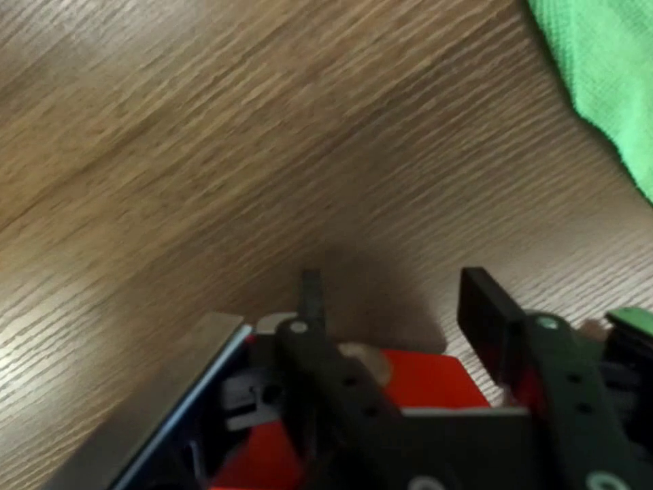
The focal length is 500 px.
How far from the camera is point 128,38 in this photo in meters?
0.174

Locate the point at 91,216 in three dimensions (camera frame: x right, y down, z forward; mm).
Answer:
(-93, -11, 196)

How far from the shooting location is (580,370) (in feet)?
0.329

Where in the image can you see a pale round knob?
[375,361]

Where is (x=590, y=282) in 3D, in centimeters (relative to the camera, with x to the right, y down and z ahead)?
(11.4, 1.6, 22.0)

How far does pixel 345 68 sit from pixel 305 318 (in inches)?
3.88

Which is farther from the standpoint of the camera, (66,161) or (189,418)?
(66,161)

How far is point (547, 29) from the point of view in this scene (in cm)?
17.1

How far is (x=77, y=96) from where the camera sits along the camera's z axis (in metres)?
0.180

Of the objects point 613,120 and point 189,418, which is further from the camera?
point 613,120

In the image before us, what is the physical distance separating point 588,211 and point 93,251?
0.203 meters

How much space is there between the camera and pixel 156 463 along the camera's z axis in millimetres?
81

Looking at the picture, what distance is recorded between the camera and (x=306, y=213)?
201 mm

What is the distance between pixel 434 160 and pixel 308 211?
5.4 centimetres

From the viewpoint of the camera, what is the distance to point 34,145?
0.607 feet

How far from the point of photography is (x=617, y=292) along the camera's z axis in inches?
8.73

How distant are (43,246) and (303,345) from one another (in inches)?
5.47

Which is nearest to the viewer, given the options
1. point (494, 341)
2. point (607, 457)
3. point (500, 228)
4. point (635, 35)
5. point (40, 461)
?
point (607, 457)
